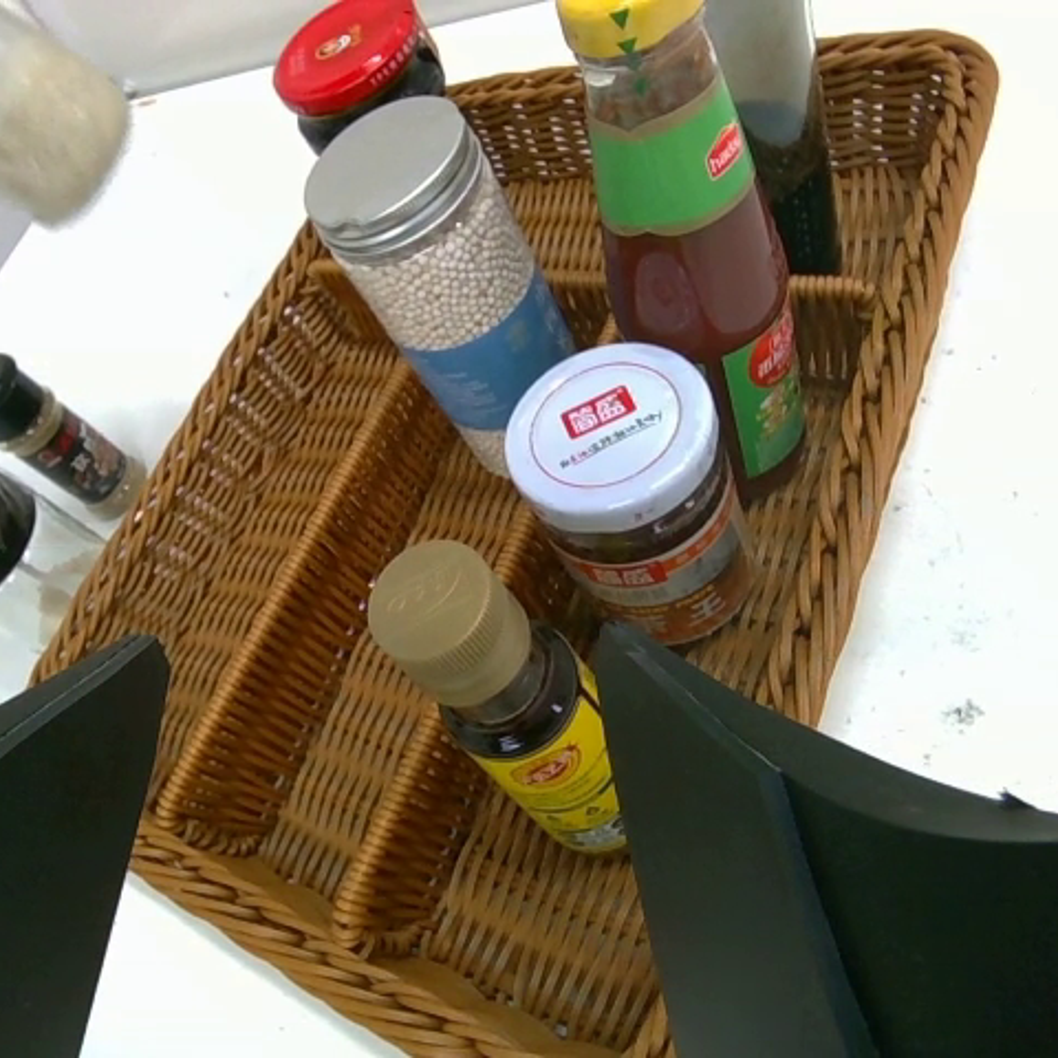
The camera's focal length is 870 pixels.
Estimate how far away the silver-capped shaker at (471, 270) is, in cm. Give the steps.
Physical span ~ 5.4 cm
Opposite edges: (387, 327), (523, 236)
Span in pixels = sqrt((523 - 387)**2 + (327 - 236)**2) = 164 px
Distance from the camera = focal length * physical span / span in pixels = 870 * 5.4 / 164 = 28.6 cm
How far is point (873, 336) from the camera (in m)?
0.27
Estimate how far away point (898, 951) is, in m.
0.06
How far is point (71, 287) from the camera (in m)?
0.66
